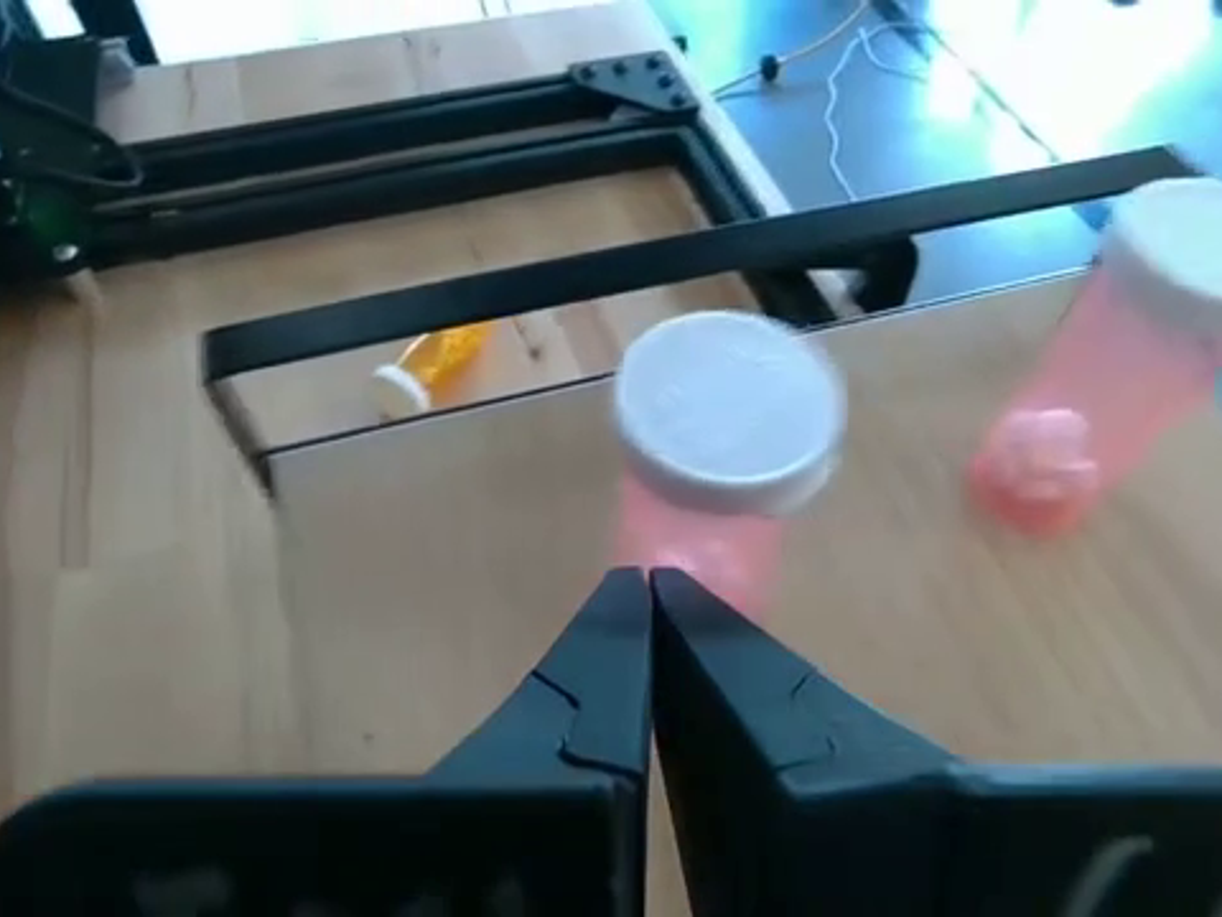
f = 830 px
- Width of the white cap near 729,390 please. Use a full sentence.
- A gripper closing on the white cap near 729,390 needs an opening of about 3 cm.
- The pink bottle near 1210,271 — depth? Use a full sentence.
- The distance between the lens and the pink bottle near 1210,271 is 11 cm.
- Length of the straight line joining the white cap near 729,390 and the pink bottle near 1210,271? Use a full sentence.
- The distance separating the white cap near 729,390 and the pink bottle near 1210,271 is roughly 7 cm.
